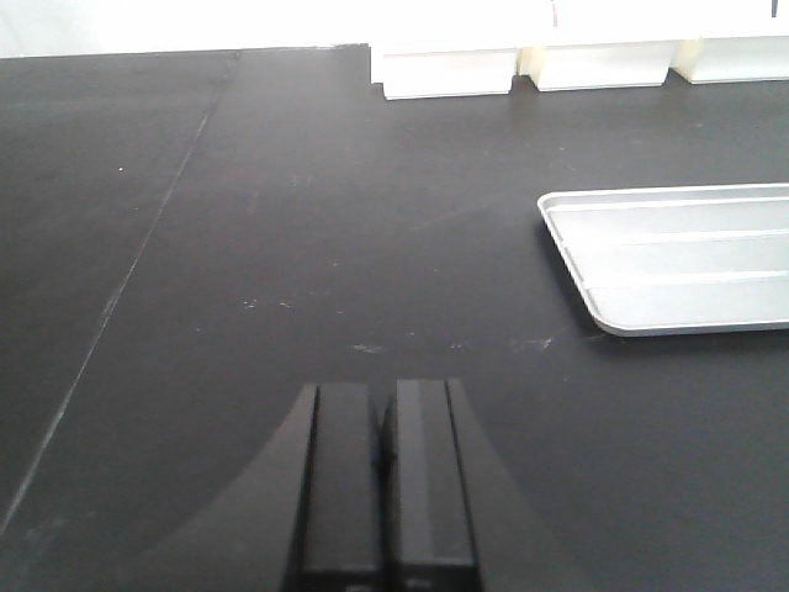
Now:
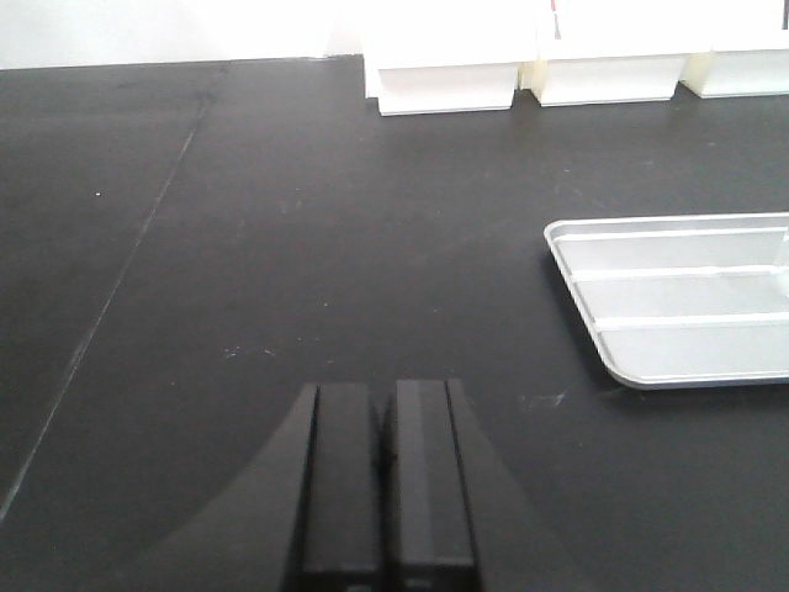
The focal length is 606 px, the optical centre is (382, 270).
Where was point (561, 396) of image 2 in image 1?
[549, 340]
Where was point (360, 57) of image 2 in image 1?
[366, 46]
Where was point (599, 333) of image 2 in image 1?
[587, 290]
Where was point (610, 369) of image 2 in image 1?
[597, 319]
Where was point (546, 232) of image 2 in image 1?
[539, 203]
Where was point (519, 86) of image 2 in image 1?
[518, 72]
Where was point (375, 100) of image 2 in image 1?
[380, 85]
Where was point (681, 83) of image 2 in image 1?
[672, 69]
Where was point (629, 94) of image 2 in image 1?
[623, 80]
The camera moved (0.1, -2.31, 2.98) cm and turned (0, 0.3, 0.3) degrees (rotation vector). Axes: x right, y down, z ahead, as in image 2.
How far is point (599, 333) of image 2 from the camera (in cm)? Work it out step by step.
Same point in image 1: (587, 290)
Lens distortion: small
With the camera's turn undone = (587, 290) rotated by (0, -0.3, -0.3) degrees = (584, 289)
Shift in y = 289 - 333 = -44 px
Pixels from centre = 289 - 270 = 19 px
Depth = (focal length × move down - pixels from centre × move ahead) / shift = (606 × (-2.31) - 19 × 2.98) / (-44) = (-1399.86 - 56.62) / (-44) = -1456.48 / (-44) = 33.1 cm
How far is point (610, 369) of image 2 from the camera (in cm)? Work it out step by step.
Same point in image 1: (597, 319)
Lens distortion: small
With the camera's turn undone = (597, 319) rotated by (0, -0.3, -0.3) degrees = (594, 318)
Shift in y = 318 - 369 = -51 px
Pixels from centre = 318 - 270 = 48 px
Depth = (focal length × move down - pixels from centre × move ahead) / shift = (606 × (-2.31) - 48 × 2.98) / (-51) = (-1399.86 - 143.04) / (-51) = -1542.9 / (-51) = 30.3 cm
